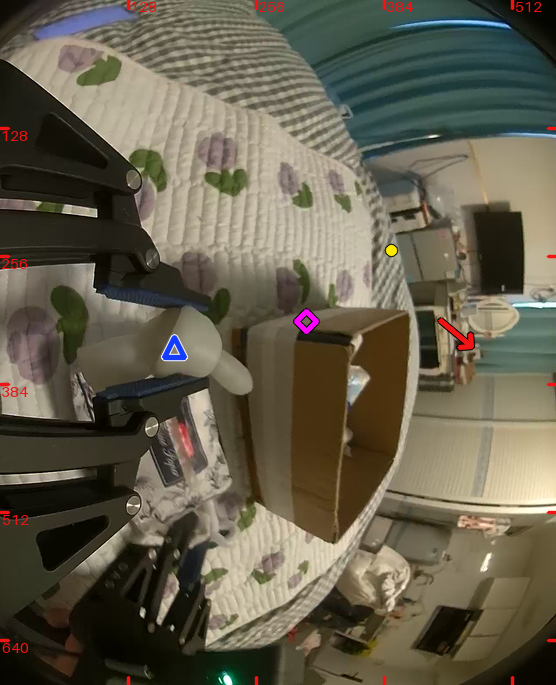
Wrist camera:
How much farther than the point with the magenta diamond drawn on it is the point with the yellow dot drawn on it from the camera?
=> 0.287 m.
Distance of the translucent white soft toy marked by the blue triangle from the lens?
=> 0.098 m.
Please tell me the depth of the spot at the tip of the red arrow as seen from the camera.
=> 1.995 m.
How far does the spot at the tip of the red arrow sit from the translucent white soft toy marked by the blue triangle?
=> 2.754 m.
